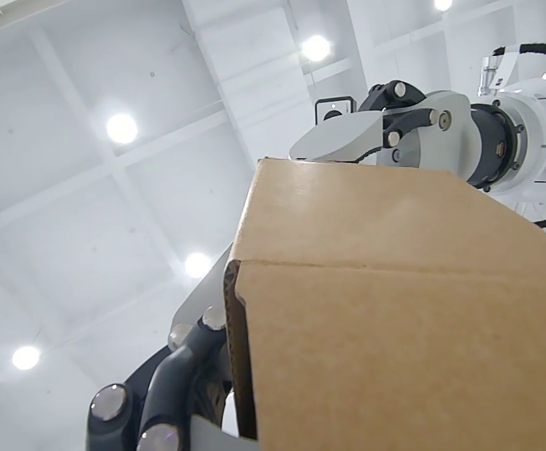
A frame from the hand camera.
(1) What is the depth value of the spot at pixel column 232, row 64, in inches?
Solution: It's 144.7 inches away.
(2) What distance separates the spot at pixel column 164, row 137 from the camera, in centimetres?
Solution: Somewhere near 377.3 centimetres.
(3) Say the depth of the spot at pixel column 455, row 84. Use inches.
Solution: Roughly 171.0 inches.
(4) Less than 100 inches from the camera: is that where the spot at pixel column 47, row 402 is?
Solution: no
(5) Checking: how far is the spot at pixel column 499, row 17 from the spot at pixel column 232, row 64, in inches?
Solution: I get 159.5 inches.
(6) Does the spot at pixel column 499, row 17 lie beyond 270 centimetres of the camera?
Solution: yes
